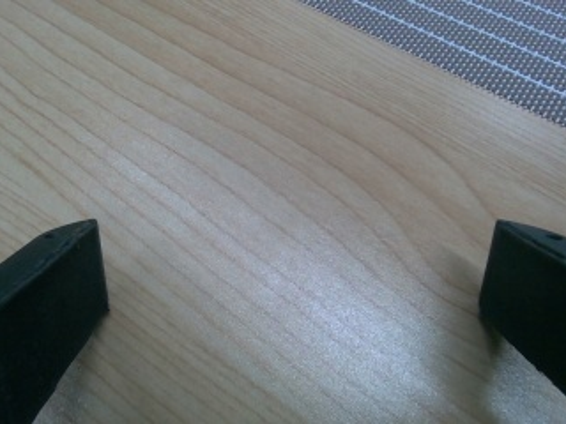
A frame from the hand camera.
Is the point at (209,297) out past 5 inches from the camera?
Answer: Nope
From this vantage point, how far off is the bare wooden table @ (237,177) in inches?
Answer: Roughly 4.4 inches
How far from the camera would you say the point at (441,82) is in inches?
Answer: Roughly 5.2 inches
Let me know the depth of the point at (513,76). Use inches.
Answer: Roughly 5.3 inches
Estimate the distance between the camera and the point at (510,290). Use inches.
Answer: Roughly 3.1 inches
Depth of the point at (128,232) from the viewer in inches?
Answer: Roughly 4.0 inches
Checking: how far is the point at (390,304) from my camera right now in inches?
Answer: Roughly 3.9 inches
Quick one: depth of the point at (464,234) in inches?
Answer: Roughly 4.2 inches
